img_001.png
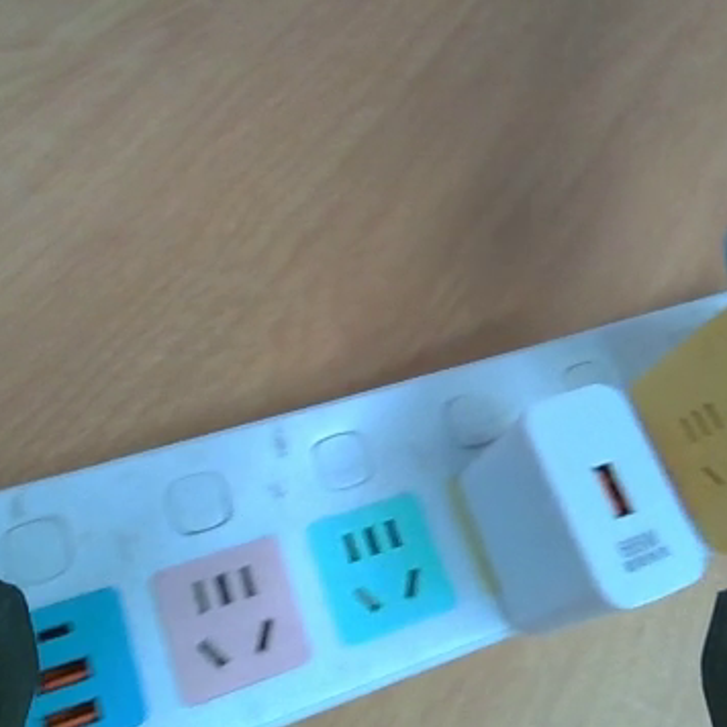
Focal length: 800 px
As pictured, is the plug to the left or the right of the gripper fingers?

right

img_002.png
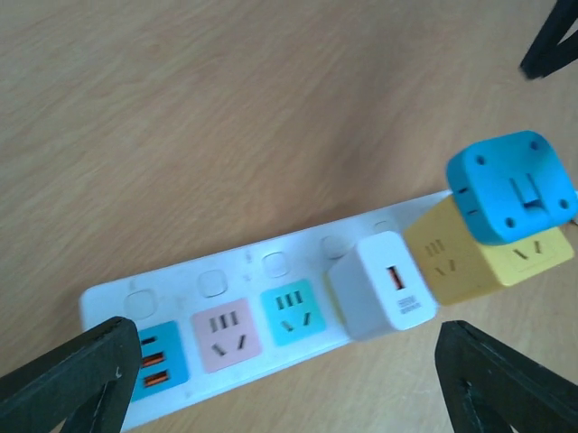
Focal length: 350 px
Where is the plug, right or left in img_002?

right

